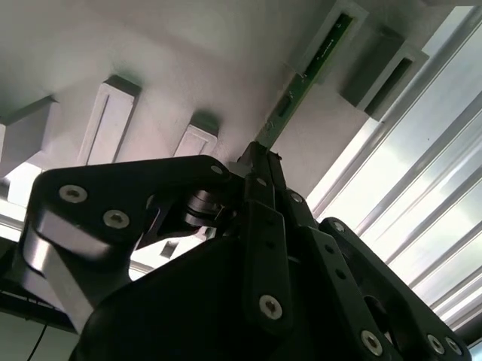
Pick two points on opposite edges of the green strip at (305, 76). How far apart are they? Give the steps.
Physical span ≈ 7.3 cm
Opposite edges: (260, 144), (347, 15)
Apparent span = √((347 - 260)² + (144 - 15)²) = 156 px
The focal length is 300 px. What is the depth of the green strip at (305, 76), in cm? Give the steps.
Distance from the camera = focal length × physical span / apparent span = 300 × 7.3 / 156 = 14.0 cm
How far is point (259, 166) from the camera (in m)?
0.14
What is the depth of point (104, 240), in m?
0.07
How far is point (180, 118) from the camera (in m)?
0.17
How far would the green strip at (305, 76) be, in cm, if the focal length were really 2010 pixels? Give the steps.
Distance from the camera = focal length × physical span / apparent span = 2010 × 7.3 / 156 = 94.1 cm
